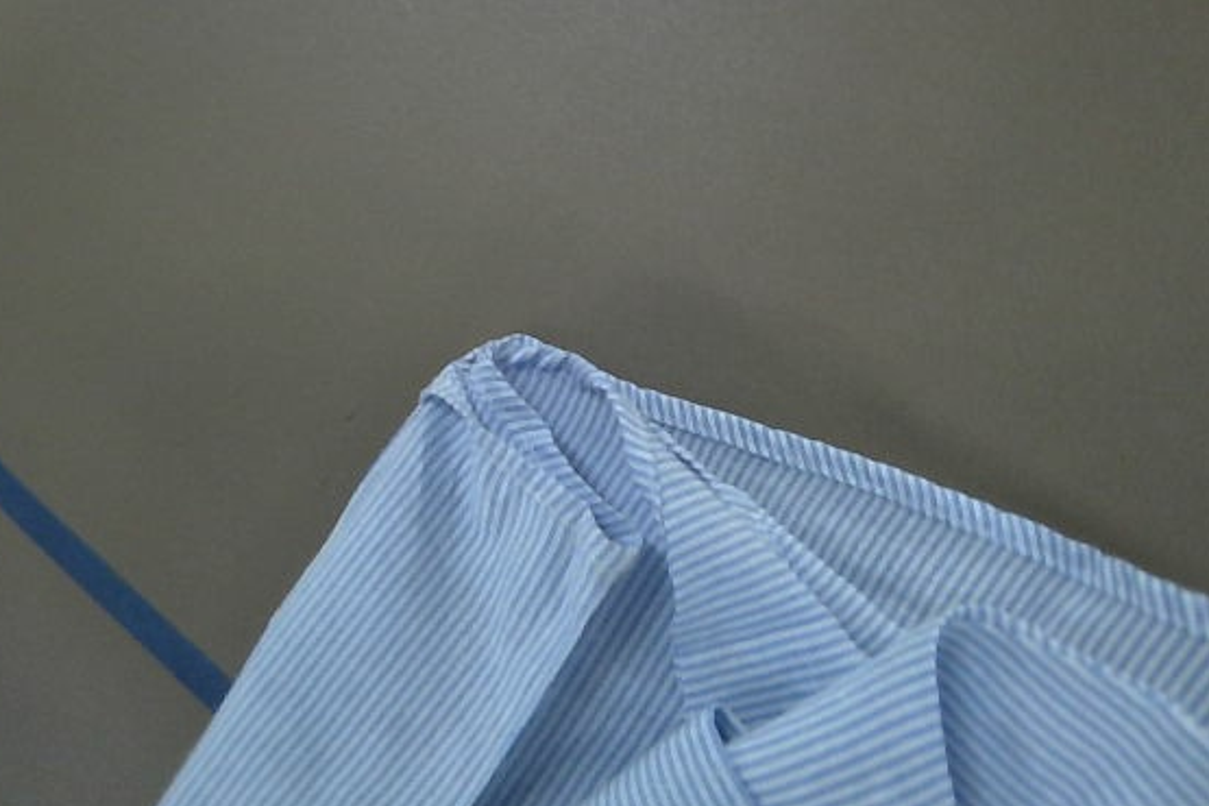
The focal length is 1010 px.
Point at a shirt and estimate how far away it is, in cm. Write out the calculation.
Position in the image: (606, 613)
Endpoints: (290, 593), (1194, 593)
Size in pixels = 1194 - 290 = 904 px
Real size ≈ 18.2 cm
Distance from the camera = focal length · real size / size in pixels = 1010 · 18.2 / 904 = 20.3 cm
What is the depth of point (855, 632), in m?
0.208
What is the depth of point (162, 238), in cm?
27.8
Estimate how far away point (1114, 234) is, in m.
0.205
